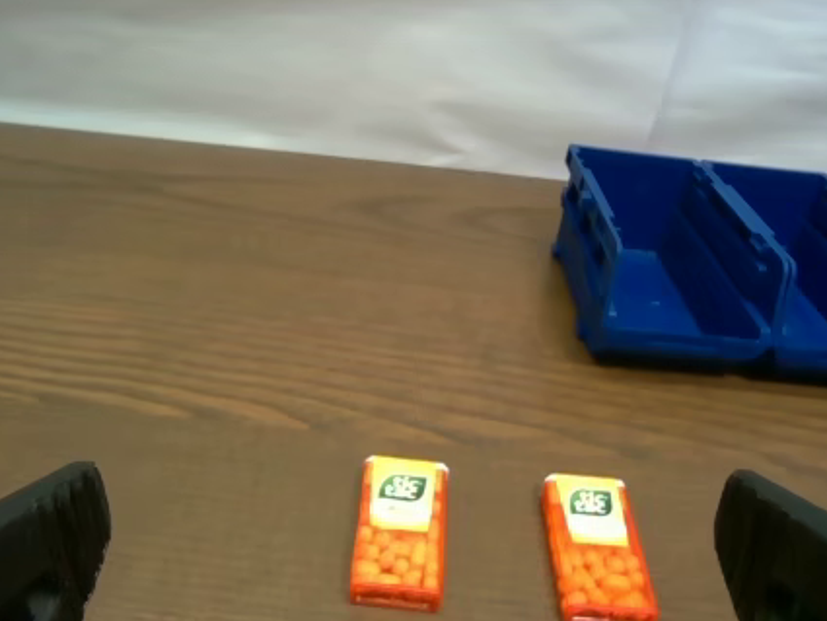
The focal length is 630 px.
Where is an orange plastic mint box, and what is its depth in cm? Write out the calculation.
Location: (401, 528)
Opposite edges: (358, 528), (445, 538)
Size in the image = √((445 − 358)² + (538 − 528)²) = 88 px
Actual size ≈ 3.6 cm
Distance = focal length × actual size ÷ size in the image = 630 × 3.6 ÷ 88 = 25.8 cm
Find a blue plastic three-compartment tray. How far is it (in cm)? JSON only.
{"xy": [783, 271], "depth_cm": 34.2}
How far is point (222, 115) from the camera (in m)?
0.58
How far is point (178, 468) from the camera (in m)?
0.29
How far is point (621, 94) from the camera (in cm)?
55.0
